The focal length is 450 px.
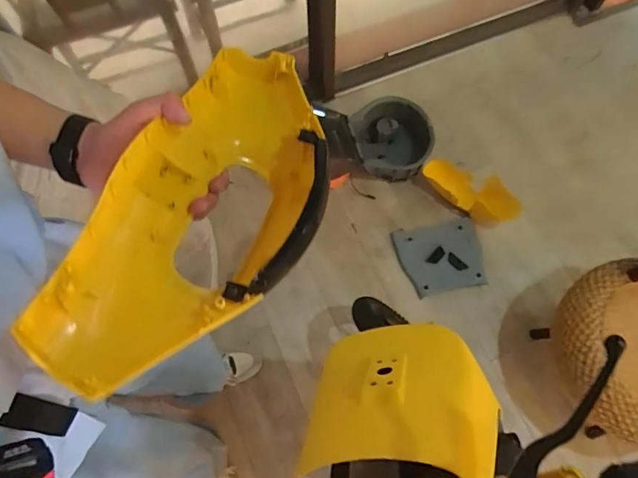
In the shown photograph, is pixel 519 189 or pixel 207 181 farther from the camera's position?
pixel 519 189

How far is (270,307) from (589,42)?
160.8cm

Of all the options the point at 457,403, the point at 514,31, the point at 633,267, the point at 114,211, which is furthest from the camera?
the point at 514,31

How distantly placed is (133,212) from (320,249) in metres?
1.173

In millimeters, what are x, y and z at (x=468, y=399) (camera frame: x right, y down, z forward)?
(210, 225, 616)

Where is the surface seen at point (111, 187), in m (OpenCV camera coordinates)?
(-0.170, -0.042, 0.368)

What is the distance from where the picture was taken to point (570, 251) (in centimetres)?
151.1

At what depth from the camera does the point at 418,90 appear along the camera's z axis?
1736 millimetres

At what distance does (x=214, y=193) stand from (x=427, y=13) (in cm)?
166.9

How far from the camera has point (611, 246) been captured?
1.451 meters

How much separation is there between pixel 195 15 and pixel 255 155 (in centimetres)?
139.3

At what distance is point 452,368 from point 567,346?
0.638m

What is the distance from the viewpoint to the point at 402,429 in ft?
1.827

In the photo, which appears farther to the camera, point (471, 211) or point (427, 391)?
point (471, 211)

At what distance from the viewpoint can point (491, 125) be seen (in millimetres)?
1701

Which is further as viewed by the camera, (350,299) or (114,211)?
(350,299)

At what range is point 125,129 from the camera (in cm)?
40.0

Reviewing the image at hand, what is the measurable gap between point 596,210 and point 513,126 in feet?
1.393

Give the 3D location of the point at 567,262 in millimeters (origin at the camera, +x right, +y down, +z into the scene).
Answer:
(841, 82, 1499)

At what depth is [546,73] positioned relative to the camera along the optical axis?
173.5cm

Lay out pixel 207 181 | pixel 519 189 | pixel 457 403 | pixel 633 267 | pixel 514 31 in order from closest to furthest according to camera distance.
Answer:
1. pixel 207 181
2. pixel 457 403
3. pixel 633 267
4. pixel 519 189
5. pixel 514 31

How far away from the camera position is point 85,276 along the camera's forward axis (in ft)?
1.105

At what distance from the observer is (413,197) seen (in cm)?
157.0
